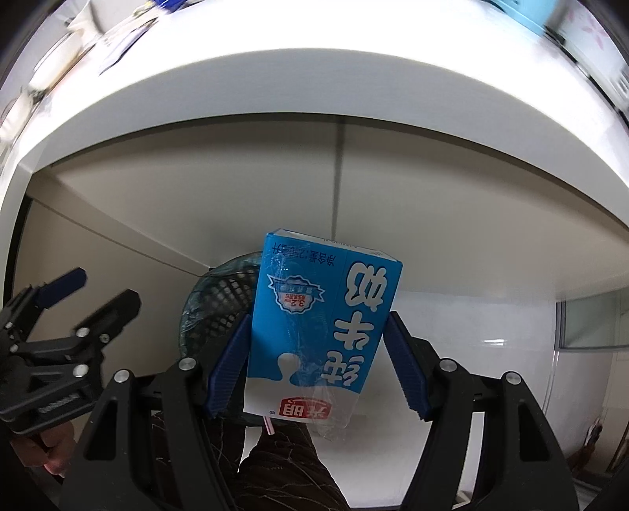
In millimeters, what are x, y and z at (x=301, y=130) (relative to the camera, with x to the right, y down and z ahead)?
(-11, -75, 130)

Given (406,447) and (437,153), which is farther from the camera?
(406,447)

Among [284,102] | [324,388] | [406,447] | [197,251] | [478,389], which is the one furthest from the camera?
[406,447]

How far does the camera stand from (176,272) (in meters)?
0.58

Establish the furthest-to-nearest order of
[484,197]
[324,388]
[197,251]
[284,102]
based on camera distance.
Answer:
[197,251] → [484,197] → [324,388] → [284,102]

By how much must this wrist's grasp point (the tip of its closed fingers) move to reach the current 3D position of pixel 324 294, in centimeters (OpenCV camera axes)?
(0.1, -2.0, -2.4)

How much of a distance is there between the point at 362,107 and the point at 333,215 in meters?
0.16

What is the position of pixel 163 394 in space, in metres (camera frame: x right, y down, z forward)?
(-0.048, 0.043, 0.054)

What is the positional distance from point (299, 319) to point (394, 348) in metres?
0.05

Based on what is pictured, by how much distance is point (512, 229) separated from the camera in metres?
0.19

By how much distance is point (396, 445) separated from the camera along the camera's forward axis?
0.70 meters

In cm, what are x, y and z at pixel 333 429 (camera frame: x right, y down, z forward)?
(0.8, 10.1, 11.5)

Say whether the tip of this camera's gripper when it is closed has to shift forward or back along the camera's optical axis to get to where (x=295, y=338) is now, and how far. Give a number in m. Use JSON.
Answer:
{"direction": "back", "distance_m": 0.022}

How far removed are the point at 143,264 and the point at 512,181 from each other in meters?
0.62

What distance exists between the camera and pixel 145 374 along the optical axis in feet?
1.41

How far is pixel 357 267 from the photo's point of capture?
104 millimetres

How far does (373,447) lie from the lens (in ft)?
2.31

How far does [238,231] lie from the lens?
1.139 ft

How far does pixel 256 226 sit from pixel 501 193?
0.922 feet

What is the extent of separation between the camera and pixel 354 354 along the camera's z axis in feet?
0.36

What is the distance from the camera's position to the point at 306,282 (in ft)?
0.34

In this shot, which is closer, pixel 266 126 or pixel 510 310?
pixel 266 126

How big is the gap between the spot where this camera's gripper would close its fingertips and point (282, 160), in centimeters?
11.4

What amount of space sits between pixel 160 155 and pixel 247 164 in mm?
80

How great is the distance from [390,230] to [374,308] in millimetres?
176

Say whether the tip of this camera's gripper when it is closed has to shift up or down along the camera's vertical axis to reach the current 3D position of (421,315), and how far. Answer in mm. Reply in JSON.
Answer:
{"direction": "down", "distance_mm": 184}

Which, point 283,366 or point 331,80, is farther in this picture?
point 283,366
